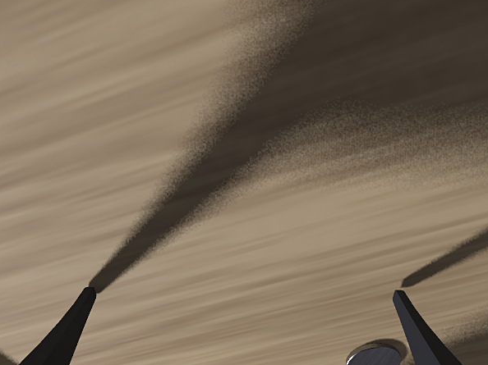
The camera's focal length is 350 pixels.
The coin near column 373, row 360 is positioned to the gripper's right.
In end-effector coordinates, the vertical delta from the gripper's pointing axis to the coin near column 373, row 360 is 1.5 inches down.
